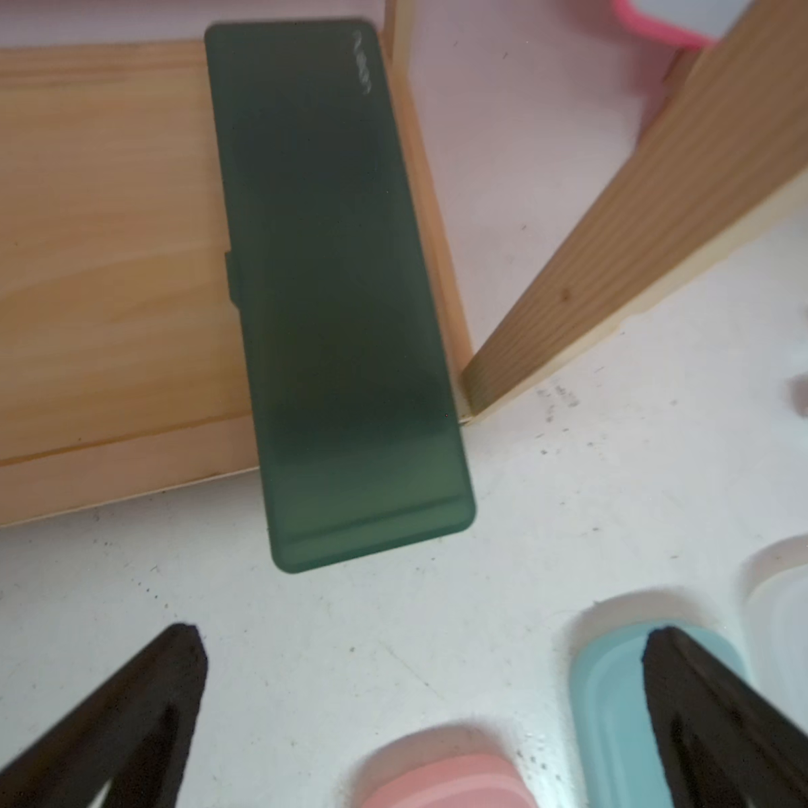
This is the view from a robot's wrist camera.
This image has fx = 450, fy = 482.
Let me know the depth of the dark green case near (365,478). Report lengths in m. Just the number.
Answer:
0.152
How far ahead of the fingertips, along the approach axis, is the pink case near (473,781)? Report lengths in m. Just the number.
Answer:
0.028
Tell me the horizontal and vertical moves to align the end effector with the pink case near (473,781). Report lengths in m. Just the number. Positive means left and down.
Answer:
-0.016, +0.109
Left or right of the claw is the dark green case near (365,478)?
Answer:
left
